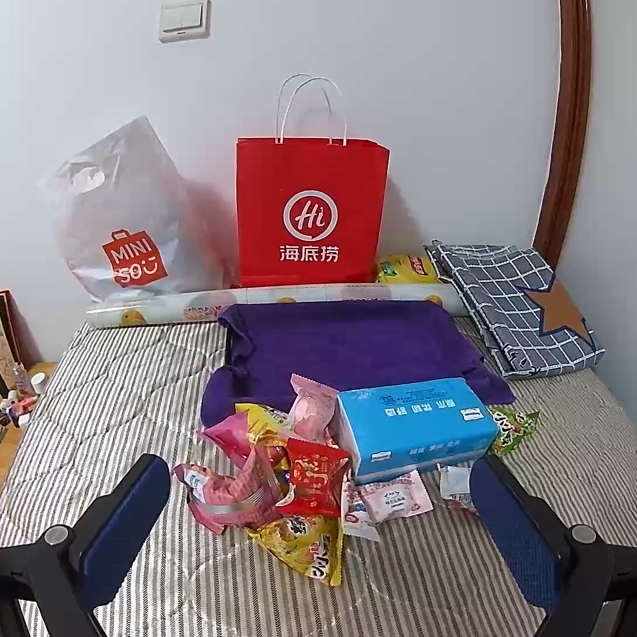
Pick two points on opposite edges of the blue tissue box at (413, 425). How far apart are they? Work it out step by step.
True size ≈ 9.1 cm
Edge pixels: (406, 384), (421, 471)
Size in the image = √((421 - 406)² + (471 - 384)²) = 88 px
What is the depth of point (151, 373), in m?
0.454
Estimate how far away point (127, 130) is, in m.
0.352
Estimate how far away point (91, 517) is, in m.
0.068
